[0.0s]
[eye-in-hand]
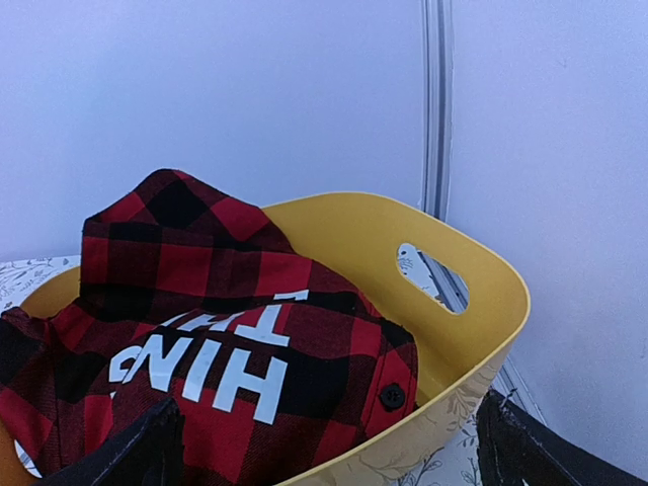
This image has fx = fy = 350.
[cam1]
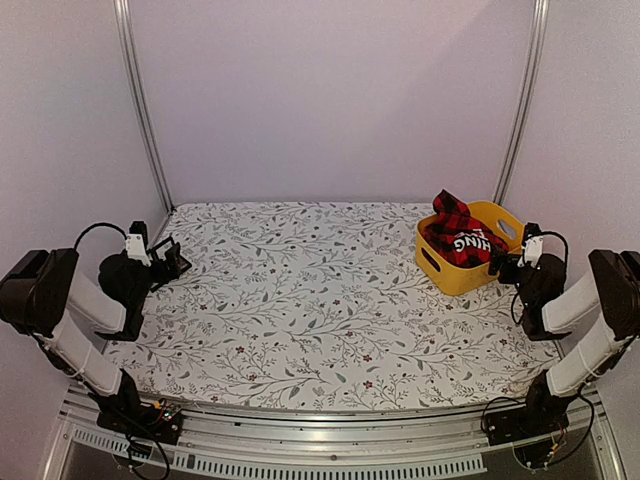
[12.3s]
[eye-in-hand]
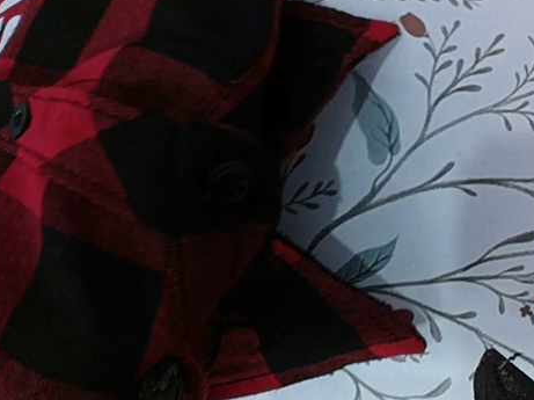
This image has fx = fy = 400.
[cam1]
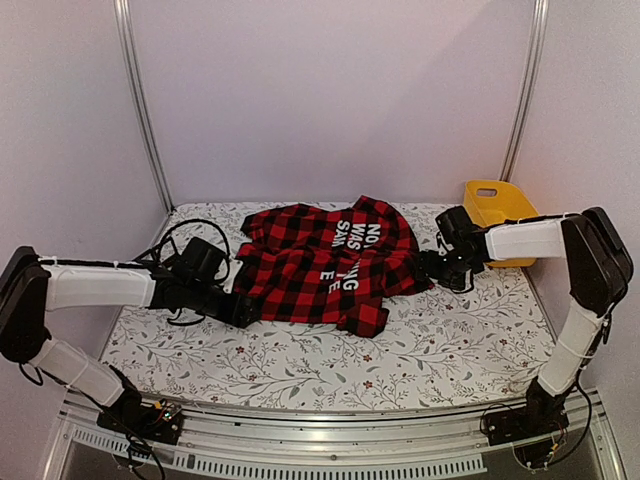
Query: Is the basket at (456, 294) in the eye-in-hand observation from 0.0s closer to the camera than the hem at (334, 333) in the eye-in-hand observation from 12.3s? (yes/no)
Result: No.
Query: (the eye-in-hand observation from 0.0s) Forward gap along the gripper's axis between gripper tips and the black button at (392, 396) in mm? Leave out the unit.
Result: 48
